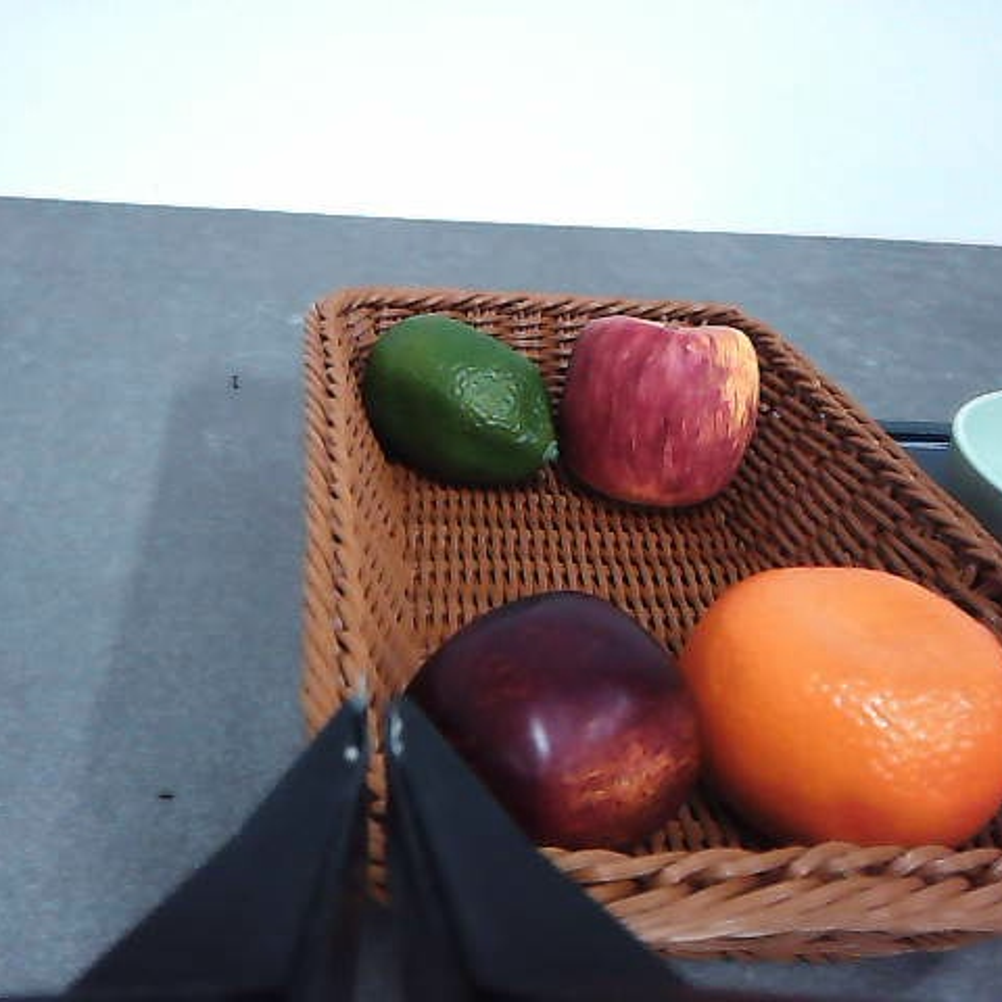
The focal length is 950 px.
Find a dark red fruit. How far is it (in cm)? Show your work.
Location: (566, 712)
Edge pixels: (488, 613), (664, 823)
Apparent size = sqrt((664 - 488)^2 + (823 - 613)^2) = 274 px
Physical size: about 5.9 cm
Distance = focal length * physical size / apparent size = 950 * 5.9 / 274 = 20.5 cm
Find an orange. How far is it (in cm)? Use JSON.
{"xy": [852, 704], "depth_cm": 20.9}
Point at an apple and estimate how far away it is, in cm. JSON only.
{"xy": [660, 408], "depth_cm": 33.2}
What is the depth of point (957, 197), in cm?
73.6
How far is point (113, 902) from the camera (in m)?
0.23
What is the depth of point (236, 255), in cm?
62.0
